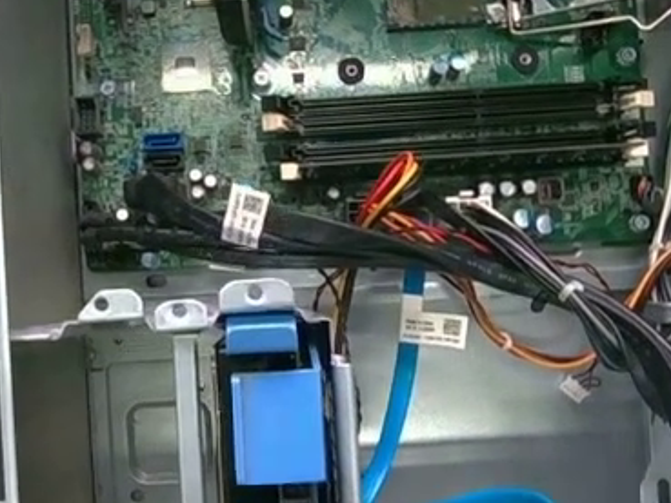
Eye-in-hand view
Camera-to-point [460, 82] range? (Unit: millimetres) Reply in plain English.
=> About 320mm from the camera.
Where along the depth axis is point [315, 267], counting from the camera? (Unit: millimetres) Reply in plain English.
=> I'd estimate 248mm.
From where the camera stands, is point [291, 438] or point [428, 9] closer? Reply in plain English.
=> Should be point [291, 438].
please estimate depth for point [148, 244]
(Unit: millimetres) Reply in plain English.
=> 255mm or so.
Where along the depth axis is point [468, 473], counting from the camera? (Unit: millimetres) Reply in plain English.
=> Close to 327mm.
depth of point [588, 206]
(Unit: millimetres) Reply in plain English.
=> The camera is 321mm from point [588, 206].
